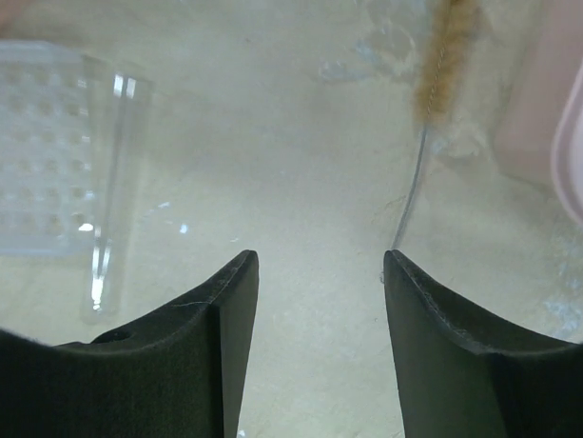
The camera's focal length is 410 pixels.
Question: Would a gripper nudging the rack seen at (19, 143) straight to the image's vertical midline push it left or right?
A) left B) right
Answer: B

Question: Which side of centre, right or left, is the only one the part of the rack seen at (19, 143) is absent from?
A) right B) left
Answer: A

